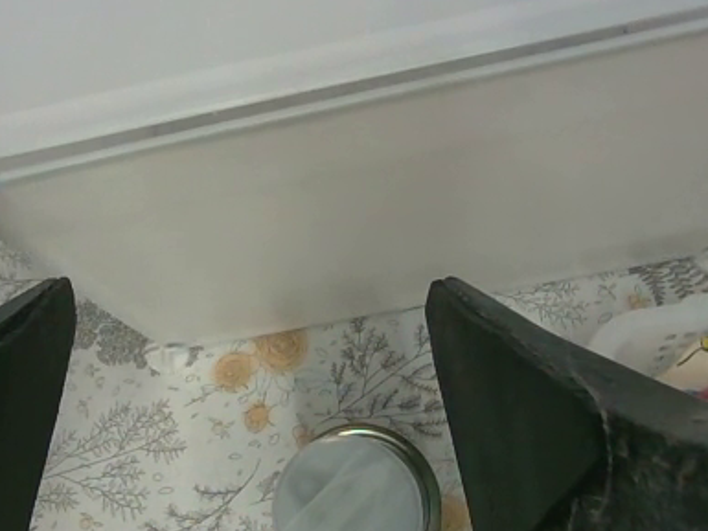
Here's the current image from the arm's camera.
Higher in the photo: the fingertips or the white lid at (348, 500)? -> the fingertips
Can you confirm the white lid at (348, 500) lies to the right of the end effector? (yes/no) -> yes
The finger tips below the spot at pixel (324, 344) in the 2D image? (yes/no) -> no
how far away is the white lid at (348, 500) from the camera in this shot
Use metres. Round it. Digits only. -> 0.33
